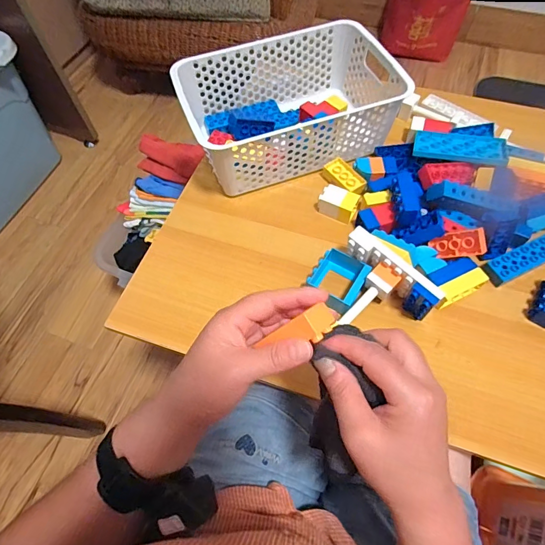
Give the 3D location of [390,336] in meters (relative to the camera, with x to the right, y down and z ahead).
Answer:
(0.092, 0.050, 0.286)

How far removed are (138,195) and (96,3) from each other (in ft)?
2.52

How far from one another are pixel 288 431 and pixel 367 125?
0.43 meters

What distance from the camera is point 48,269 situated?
109.3cm

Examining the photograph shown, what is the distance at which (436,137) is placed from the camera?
0.58 metres

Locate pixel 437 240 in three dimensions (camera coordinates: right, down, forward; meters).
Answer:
(0.220, -0.042, 0.489)

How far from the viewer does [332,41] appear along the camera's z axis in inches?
24.12

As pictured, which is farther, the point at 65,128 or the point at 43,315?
the point at 65,128

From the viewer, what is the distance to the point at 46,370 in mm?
948

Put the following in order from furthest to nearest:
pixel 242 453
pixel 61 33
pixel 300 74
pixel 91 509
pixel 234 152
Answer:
1. pixel 61 33
2. pixel 300 74
3. pixel 234 152
4. pixel 242 453
5. pixel 91 509

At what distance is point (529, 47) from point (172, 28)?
4.949 feet

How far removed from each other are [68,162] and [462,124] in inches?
50.02

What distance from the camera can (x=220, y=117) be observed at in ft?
2.06

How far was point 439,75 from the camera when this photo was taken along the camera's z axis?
1.55 metres

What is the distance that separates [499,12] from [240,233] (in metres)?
1.77

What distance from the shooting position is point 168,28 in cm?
117.6

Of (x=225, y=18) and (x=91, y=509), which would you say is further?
(x=225, y=18)

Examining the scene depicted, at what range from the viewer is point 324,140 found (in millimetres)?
526

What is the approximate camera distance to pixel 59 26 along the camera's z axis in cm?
153.7

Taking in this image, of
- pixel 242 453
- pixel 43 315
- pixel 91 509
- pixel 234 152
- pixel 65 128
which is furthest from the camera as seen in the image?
pixel 65 128

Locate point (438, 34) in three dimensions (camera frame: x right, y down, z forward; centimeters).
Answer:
(67.5, -96.7, 149.2)

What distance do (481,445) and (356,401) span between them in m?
0.25

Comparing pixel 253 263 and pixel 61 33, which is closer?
pixel 253 263
